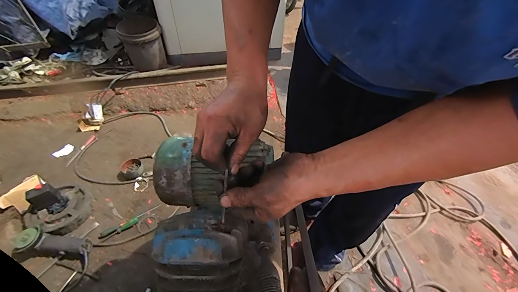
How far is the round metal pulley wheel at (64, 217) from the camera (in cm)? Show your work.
Endpoints: (26, 227), (78, 185)
Physical size ≈ 31.3 cm
Size in pixels = sqrt((78 - 26)^2 + (227 - 185)^2) = 67 px
Focal length ≈ 240 px
Distance = focal length * physical size / size in pixels = 240 * 31.3 / 67 = 112.1 cm
